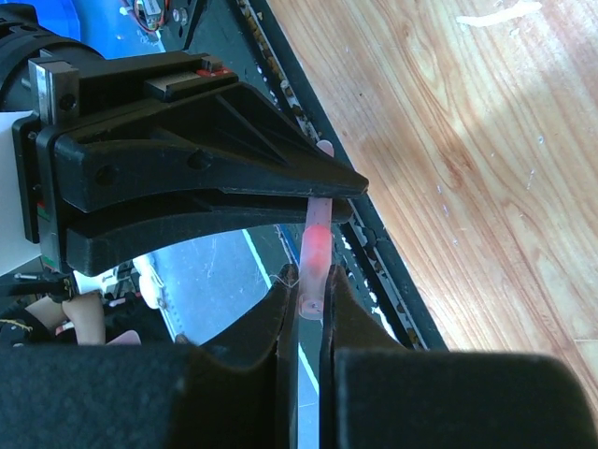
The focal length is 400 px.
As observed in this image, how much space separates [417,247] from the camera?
0.214 metres

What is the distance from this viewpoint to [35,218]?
148 mm

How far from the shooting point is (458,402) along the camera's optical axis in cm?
3.0

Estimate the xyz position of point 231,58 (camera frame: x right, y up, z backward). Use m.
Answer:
(-0.052, 0.129, -0.317)

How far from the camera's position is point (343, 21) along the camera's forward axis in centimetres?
21.4

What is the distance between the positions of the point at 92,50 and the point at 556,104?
0.628ft

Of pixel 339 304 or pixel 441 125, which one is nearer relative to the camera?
pixel 339 304

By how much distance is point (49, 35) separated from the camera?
17.8cm

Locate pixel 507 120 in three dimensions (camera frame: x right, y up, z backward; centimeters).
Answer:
(8.5, 4.2, -15.6)

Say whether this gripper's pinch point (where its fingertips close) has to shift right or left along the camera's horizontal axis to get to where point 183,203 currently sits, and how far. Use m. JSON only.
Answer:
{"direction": "left", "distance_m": 0.053}

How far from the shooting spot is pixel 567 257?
0.150 m

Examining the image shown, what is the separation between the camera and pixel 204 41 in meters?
0.342

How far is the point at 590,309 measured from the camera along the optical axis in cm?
14.8

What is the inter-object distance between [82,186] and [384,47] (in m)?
0.149

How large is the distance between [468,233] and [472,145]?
42mm

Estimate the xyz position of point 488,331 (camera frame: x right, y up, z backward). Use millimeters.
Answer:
(93, -53, -190)

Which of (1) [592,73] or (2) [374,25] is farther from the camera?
(2) [374,25]

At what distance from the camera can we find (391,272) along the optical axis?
0.837 feet

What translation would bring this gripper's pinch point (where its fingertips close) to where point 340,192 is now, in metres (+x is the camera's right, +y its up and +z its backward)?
(0.013, 0.033, -0.035)

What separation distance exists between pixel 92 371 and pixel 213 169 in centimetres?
12.8

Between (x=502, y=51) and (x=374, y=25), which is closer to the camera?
(x=502, y=51)

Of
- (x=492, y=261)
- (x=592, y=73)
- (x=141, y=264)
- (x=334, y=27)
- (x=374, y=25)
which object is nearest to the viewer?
(x=592, y=73)

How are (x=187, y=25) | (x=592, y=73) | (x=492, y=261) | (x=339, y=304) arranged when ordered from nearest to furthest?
(x=339, y=304) → (x=592, y=73) → (x=492, y=261) → (x=187, y=25)

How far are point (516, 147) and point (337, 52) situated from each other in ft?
0.377

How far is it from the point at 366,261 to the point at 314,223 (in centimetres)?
10.7

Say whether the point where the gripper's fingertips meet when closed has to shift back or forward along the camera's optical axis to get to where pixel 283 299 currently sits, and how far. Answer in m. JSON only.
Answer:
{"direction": "back", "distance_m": 0.043}

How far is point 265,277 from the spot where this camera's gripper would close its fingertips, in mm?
221
